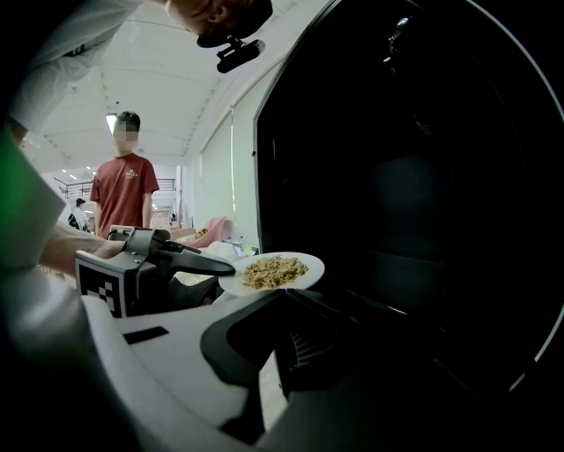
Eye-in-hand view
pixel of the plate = (273, 272)
